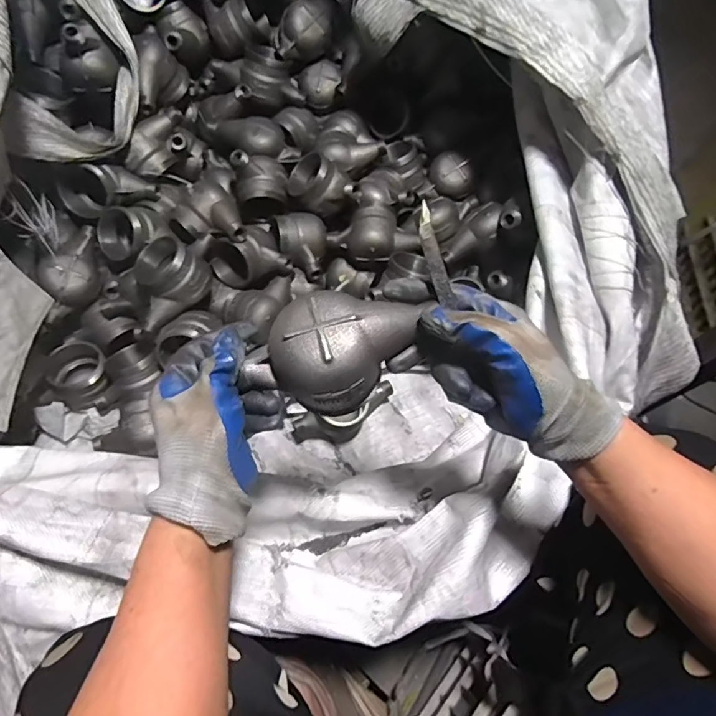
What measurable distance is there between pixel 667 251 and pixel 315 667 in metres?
0.663

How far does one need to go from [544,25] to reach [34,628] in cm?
82.0

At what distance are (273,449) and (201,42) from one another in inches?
26.22

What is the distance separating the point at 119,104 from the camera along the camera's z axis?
0.703 metres

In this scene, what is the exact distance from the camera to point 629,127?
0.550 metres

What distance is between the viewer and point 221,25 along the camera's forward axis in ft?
2.515

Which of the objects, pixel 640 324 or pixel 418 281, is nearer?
pixel 418 281

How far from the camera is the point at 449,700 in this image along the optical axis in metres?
0.643

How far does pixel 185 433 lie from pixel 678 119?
1.369m

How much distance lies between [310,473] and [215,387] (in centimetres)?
44.8

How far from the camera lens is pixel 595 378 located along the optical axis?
0.518 m

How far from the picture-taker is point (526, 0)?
563mm

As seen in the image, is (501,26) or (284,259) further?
(284,259)

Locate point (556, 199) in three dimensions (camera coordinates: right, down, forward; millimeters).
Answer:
(249, -199, 607)

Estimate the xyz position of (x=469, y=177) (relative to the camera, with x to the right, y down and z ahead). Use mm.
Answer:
(182, -297, 792)

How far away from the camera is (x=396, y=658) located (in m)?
0.640

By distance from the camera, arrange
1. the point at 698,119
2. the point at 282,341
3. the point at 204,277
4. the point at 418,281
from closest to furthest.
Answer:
1. the point at 282,341
2. the point at 418,281
3. the point at 204,277
4. the point at 698,119

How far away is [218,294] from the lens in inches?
29.41

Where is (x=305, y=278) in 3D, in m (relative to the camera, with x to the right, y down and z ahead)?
(-0.083, -0.125, 0.763)

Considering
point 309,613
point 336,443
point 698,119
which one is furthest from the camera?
point 698,119

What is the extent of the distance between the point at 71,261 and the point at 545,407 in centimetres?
67.0

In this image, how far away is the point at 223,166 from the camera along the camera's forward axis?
0.814 metres
